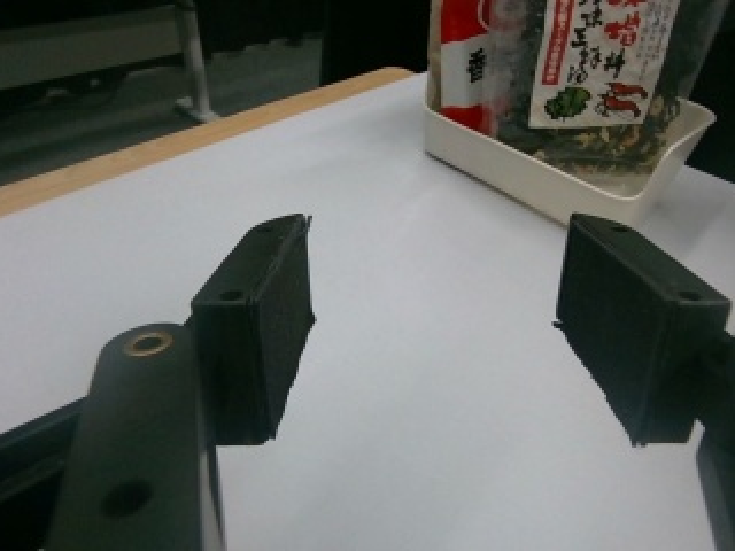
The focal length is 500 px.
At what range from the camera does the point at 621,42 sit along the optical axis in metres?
0.365

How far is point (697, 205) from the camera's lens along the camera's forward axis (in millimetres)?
469

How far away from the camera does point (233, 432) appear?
8.4 cm

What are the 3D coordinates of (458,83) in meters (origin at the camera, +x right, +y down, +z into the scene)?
(0.080, -0.169, 0.434)

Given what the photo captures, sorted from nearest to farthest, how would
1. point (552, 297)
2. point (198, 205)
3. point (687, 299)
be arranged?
1. point (687, 299)
2. point (552, 297)
3. point (198, 205)

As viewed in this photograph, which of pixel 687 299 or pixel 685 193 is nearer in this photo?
pixel 687 299

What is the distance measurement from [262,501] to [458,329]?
15.9cm

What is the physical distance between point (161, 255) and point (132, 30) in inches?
63.91

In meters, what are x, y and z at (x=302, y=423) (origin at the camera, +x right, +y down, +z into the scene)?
(-0.035, 0.080, 0.271)

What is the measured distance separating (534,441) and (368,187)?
26.7cm

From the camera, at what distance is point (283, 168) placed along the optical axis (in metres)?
0.466

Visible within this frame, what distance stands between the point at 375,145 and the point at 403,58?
1.033 meters

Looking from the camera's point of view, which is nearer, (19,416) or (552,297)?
(19,416)

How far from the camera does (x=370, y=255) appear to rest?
1.249ft

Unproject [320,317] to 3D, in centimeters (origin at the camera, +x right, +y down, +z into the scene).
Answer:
(-3.0, 2.8, 33.0)

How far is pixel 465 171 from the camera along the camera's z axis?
475 millimetres

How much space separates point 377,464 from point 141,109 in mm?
2077

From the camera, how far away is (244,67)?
2.379 meters

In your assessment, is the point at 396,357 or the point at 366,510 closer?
the point at 366,510

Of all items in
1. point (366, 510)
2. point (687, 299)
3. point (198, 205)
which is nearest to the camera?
point (687, 299)

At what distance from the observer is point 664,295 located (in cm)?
7.5

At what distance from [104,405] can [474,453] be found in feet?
0.762

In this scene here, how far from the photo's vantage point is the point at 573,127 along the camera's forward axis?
0.410 metres
